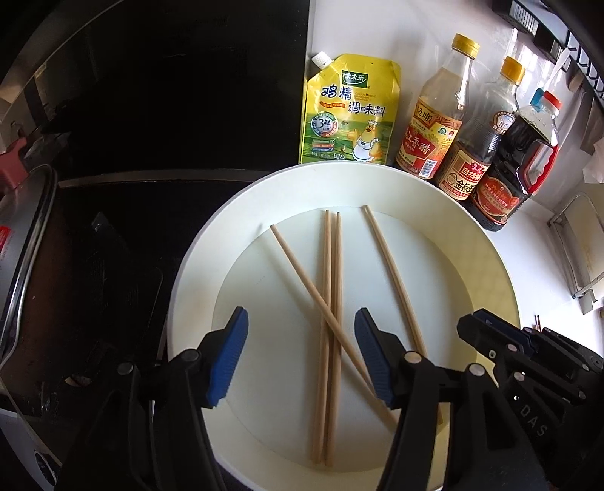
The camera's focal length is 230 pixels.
Question: Would you say the spot at pixel (393, 272) is behind the spot at pixel (398, 118), depth-wise, from the camera's view?
A) Yes
B) No
Answer: B

Question: Need depth of the spot at pixel (400, 389) from the camera.
A) 0.02 meters
B) 0.04 meters
C) 0.01 meters
D) 0.06 meters
Answer: D

Question: Compute the depth of the spot at pixel (194, 119) in camera coordinates.
A) 0.23 meters
B) 0.33 meters
Answer: A

Question: i need the depth for the spot at pixel (153, 143)
A) 0.26 meters
B) 0.14 meters
Answer: A

Question: distance camera the spot at pixel (287, 125)
A) 0.46 meters
B) 0.24 meters
Answer: B

Question: Could you tell me how far apart the spot at pixel (194, 119) and the spot at pixel (306, 236) really are?
A) 0.11 meters
B) 0.20 meters
C) 0.06 meters
Answer: B

Question: Find the distance between the spot at pixel (306, 236) and the camera.
A) 0.11 meters
B) 0.16 meters
C) 0.23 meters
Answer: C

Question: How far do you reckon the spot at pixel (398, 118) is from the spot at pixel (153, 143)?
A) 0.35 meters
B) 0.84 meters
C) 0.54 meters
D) 1.31 meters
Answer: A

